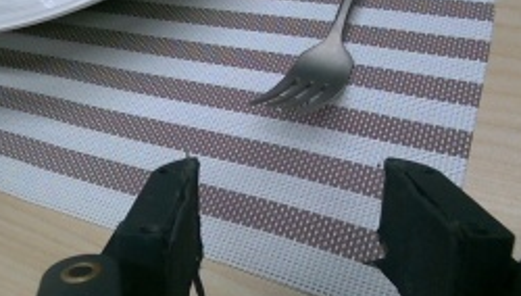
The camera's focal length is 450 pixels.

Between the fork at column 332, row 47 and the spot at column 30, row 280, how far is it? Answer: 145 mm.
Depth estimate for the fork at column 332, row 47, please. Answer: 190 mm.
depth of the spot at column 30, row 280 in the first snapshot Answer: 153 mm.
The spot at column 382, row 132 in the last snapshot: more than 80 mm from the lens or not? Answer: Yes.
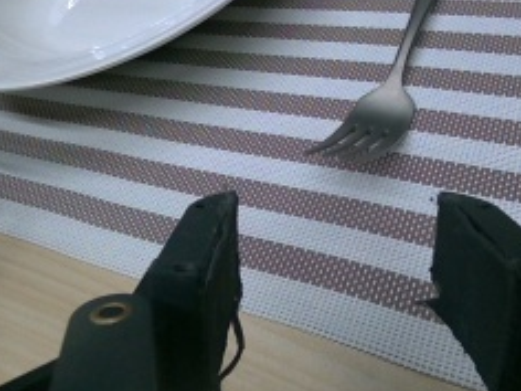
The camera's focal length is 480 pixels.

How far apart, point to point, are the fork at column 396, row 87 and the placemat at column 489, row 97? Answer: 35 mm.
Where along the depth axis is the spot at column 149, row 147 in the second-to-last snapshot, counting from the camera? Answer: 178 mm.
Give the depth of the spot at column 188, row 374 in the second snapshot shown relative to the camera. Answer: 75 mm.
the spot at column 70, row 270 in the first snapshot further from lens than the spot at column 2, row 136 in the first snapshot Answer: No.
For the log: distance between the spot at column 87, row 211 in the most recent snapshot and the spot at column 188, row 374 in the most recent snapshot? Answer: 137 mm.
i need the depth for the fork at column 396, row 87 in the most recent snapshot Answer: 186 mm.
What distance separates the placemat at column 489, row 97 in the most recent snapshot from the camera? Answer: 172 mm.
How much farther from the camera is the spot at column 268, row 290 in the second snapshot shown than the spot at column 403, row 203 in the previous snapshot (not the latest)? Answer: 66 mm.
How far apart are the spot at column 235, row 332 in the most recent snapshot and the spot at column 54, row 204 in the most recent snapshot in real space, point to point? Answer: 104 mm.
